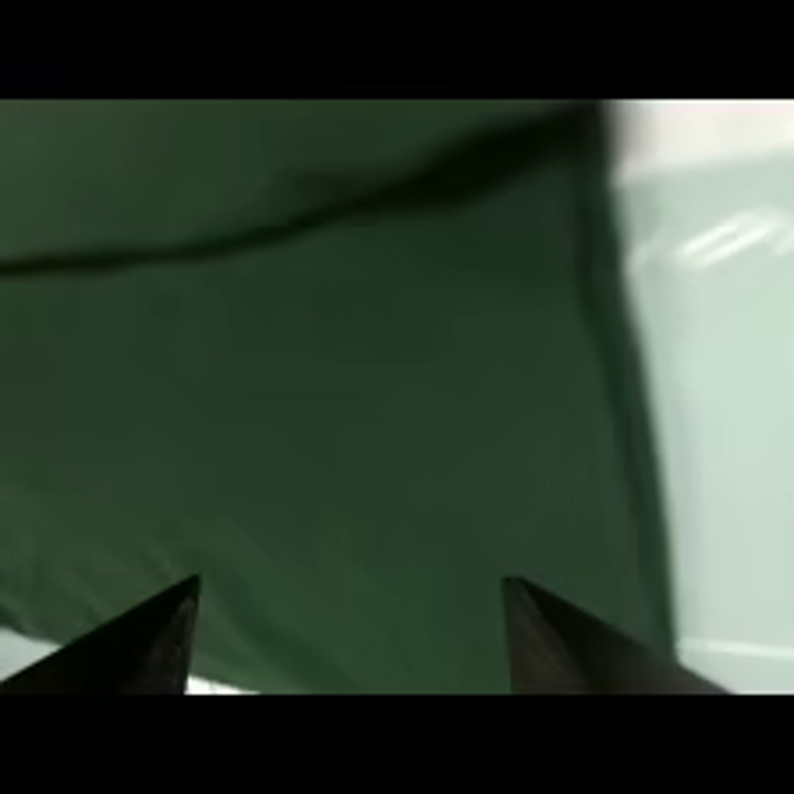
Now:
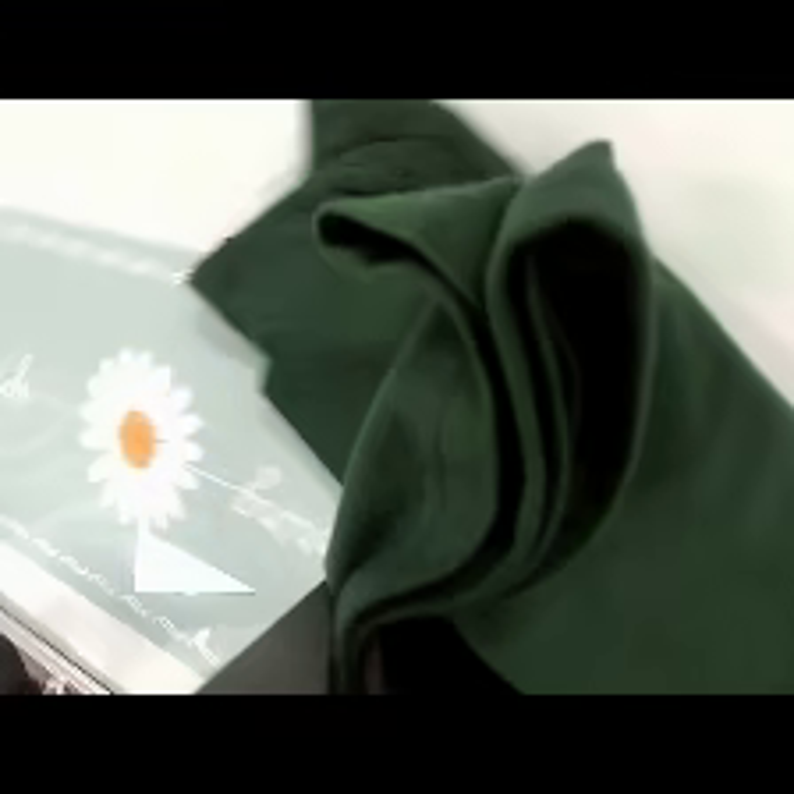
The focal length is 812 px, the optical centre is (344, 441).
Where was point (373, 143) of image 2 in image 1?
out of view
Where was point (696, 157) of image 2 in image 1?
out of view
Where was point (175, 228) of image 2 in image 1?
out of view
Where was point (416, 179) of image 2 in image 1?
out of view
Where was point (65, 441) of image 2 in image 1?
out of view
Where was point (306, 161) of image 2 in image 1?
out of view
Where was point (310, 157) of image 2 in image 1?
out of view
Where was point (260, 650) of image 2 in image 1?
on the gripper
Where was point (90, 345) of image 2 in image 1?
out of view
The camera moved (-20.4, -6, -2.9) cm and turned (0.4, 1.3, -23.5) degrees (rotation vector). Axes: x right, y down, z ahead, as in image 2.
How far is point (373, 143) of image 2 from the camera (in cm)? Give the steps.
Same point in image 1: out of view, so can't triangulate
Depth by eye ~ 40.9 cm
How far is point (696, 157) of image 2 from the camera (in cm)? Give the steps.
Same point in image 1: out of view, so can't triangulate
Depth by eye ~ 33.2 cm
